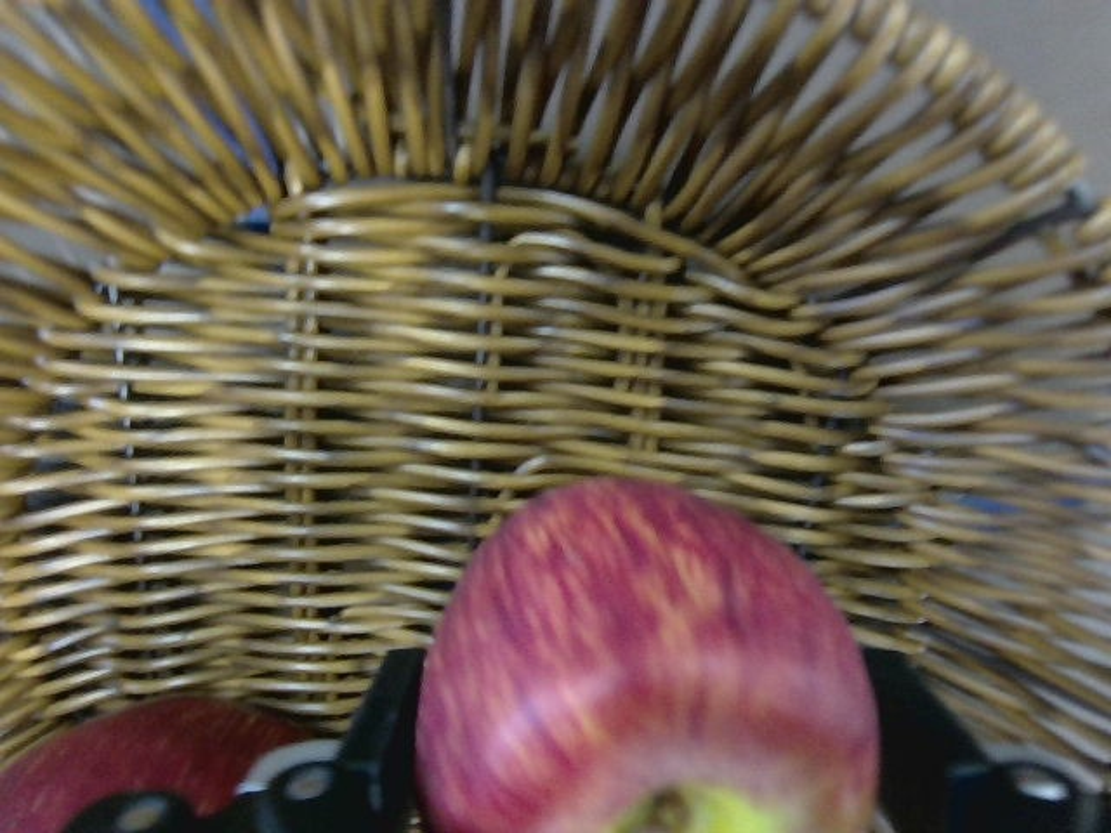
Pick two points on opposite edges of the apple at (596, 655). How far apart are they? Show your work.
Physical size ~ 5.9 cm
Opposite edges: (429, 655), (861, 655)
Size in pixels = 861 - 429 = 432 px
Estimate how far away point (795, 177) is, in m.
0.128
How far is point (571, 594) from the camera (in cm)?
10.4
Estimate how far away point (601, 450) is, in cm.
15.8
